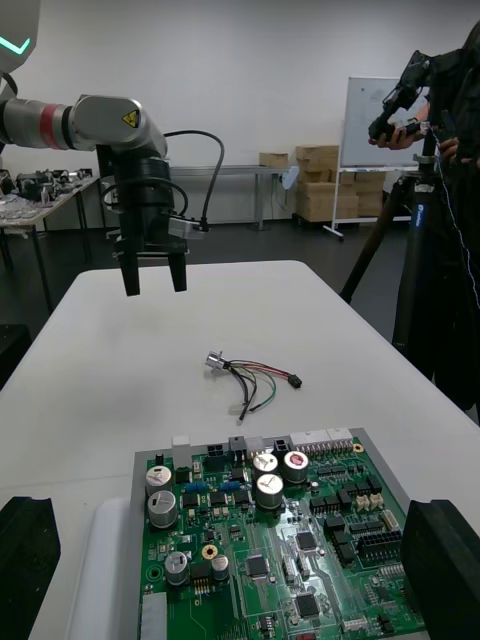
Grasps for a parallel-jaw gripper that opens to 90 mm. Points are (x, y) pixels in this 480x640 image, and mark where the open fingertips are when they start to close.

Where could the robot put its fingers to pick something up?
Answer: [[207, 375], [227, 358]]

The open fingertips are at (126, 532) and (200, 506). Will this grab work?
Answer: Yes

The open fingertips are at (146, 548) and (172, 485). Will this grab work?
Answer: No

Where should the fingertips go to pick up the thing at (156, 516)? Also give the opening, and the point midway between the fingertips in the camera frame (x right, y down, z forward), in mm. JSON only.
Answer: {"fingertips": [[132, 521], [193, 508]], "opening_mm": 40, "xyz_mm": [-46, 127, 255]}

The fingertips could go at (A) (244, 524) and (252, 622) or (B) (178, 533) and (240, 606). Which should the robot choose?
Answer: B

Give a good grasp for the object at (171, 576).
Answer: [[137, 553], [262, 597]]

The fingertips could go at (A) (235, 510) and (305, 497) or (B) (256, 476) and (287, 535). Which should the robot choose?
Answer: A

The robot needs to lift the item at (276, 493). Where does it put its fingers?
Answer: [[244, 500], [294, 500]]

